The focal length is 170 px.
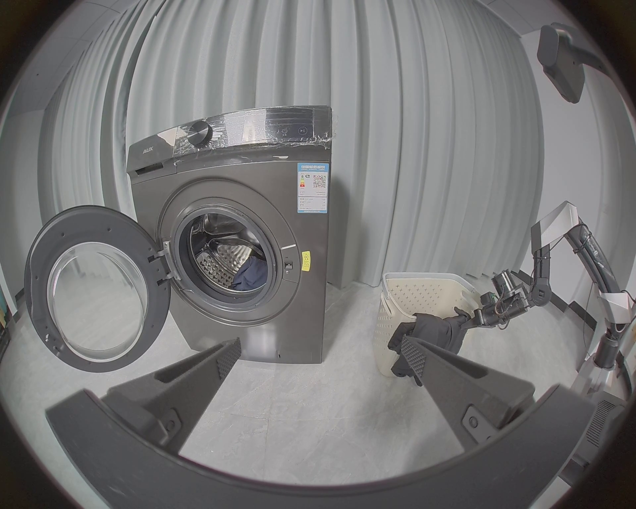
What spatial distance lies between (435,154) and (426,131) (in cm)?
16.3

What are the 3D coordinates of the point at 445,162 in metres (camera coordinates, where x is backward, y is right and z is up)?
(-0.828, 0.782, 0.556)

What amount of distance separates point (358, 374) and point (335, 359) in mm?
118

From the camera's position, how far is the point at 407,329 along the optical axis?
16.82 inches

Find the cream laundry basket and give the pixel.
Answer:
[424, 286]

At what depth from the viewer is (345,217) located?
0.945m

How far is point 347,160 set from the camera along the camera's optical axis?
32.66 inches

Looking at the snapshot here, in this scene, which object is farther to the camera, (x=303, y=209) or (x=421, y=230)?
(x=421, y=230)

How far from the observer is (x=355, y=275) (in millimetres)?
1201

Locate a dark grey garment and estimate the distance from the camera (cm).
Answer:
(429,334), 39.0 cm

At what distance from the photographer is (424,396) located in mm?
467

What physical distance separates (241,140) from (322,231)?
27.3cm

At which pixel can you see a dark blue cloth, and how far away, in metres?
(253, 272), 0.640 metres

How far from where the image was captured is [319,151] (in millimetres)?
331

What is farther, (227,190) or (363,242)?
(363,242)

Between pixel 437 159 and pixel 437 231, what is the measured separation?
46.5 cm

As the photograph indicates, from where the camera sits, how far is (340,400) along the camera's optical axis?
497 mm

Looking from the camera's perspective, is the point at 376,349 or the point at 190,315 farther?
the point at 376,349

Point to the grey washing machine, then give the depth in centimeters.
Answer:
(265, 192), 36.7 centimeters

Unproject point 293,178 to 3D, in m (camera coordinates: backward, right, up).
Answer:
(-0.354, -0.052, 0.163)

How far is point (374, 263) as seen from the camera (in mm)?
1090
